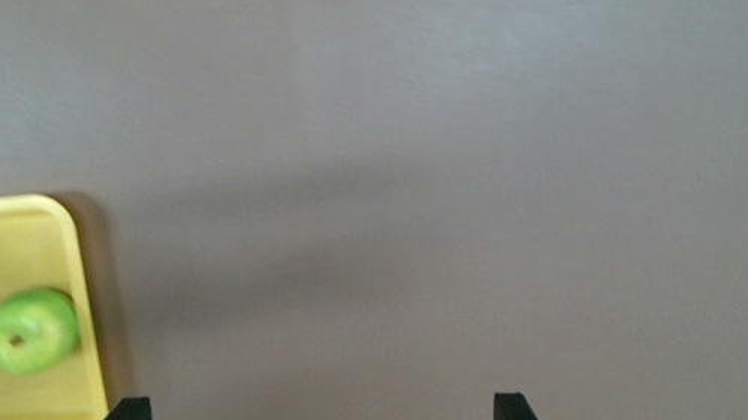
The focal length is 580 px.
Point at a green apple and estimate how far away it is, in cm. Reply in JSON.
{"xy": [32, 334], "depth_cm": 53.8}
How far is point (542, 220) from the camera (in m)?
0.55
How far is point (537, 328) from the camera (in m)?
0.56
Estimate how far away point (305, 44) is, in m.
0.54
